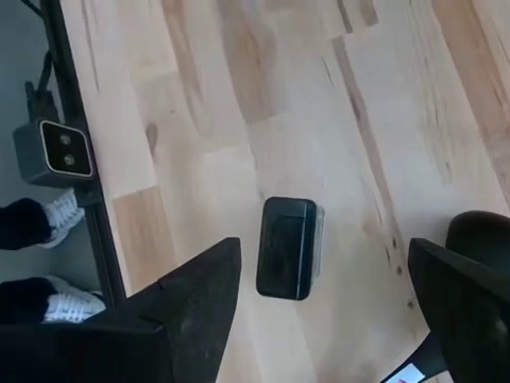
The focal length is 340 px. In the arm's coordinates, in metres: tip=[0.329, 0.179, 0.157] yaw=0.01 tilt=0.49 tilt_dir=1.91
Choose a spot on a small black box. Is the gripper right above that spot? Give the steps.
Small black box: pixel (290, 247)
Going straight down, the gripper lands at: (343, 237)
Error right in the picture ≈ -0.027 m
Error up in the picture ≈ -0.003 m
Picture right, in the arm's axes = (cos(yaw), sin(yaw)) = (cos(0.01), sin(0.01)) = (1.000, 0.010)
Picture up, in the arm's axes = (-sin(yaw), cos(yaw)) = (-0.010, 1.000)
Move = error right × picture right + error up × picture up = -0.027 × (1.000, 0.010) + (-0.003) × (-0.010, 1.000) = (-0.027, -0.003) m
Goal = tip + move = (0.329, 0.179) + (-0.027, -0.003) = (0.302, 0.176) m
Distance to move = √((-0.027)² + (-0.003)²) = 0.027 m
Lined up (within 0.02 m)? 0.027 ≥ 0.02, so no
